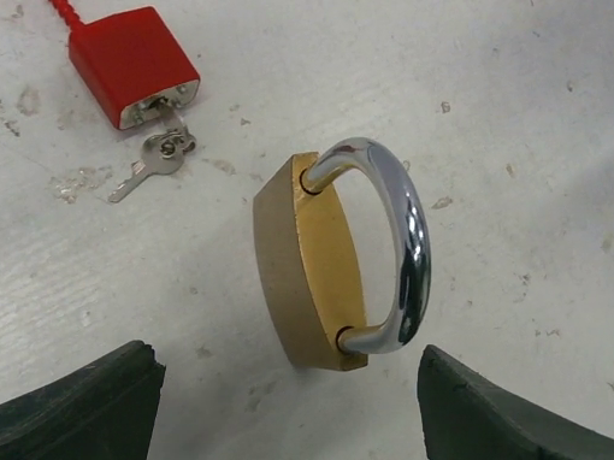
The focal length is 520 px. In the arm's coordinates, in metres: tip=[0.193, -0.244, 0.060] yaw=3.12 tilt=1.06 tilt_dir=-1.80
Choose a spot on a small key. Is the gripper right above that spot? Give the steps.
Small key: at (160, 161)
Spot straight below the gripper: (244, 357)
Gap right in the image ~ -0.035 m
Gap up in the image ~ 0.070 m
Image right, in the arm's axes = (cos(yaw), sin(yaw)) = (cos(3.12), sin(3.12)) = (-1.000, 0.022)
Image up, in the arm's axes = (-sin(yaw), cos(yaw)) = (-0.022, -1.000)
Move = gap right * image right + gap up * image up = -0.035 * (-1.000, 0.022) + 0.070 * (-0.022, -1.000) = (0.033, -0.071) m
Target = tip + move = (0.193, -0.244) + (0.033, -0.071) = (0.226, -0.315) m
Length of the move = sqrt(0.033**2 + (-0.071)**2) = 0.078 m
Lined up (within 0.02 m)? 0.078 >= 0.02, so no
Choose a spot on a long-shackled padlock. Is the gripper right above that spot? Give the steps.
Long-shackled padlock: at (306, 255)
Spot straight below the gripper: (244, 357)
Gap right in the image ~ 0.005 m
Gap up in the image ~ 0.028 m
Image right, in the arm's axes = (cos(yaw), sin(yaw)) = (cos(3.12), sin(3.12)) = (-1.000, 0.022)
Image up, in the arm's axes = (-sin(yaw), cos(yaw)) = (-0.022, -1.000)
Move = gap right * image right + gap up * image up = 0.005 * (-1.000, 0.022) + 0.028 * (-0.022, -1.000) = (-0.006, -0.028) m
Target = tip + move = (0.193, -0.244) + (-0.006, -0.028) = (0.187, -0.272) m
Length of the move = sqrt((-0.006)**2 + (-0.028)**2) = 0.029 m
Lined up (within 0.02 m)? 0.029 >= 0.02, so no
